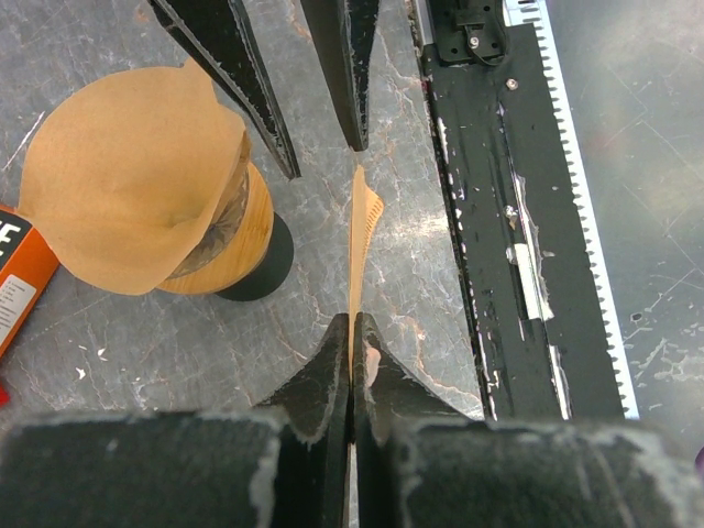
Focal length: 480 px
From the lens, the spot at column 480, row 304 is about 0.43 meters away.
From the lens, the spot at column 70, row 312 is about 0.44 meters away.
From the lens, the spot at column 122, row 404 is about 0.42 meters away.
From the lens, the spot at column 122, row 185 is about 0.27 meters away.
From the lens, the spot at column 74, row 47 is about 0.47 meters away.
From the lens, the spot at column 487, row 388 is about 0.42 meters away.
